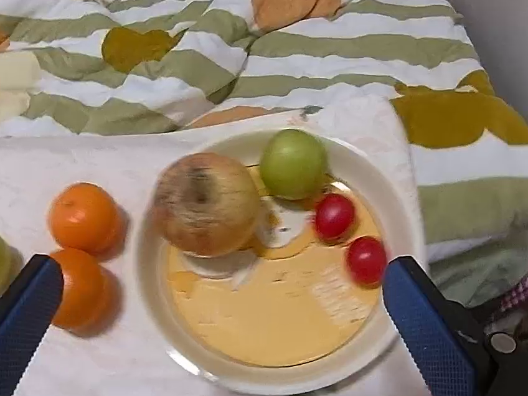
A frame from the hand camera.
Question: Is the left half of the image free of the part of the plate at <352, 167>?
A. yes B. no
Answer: A

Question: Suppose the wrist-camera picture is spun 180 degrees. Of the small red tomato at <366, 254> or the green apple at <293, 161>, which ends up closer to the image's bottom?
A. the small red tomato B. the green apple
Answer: B

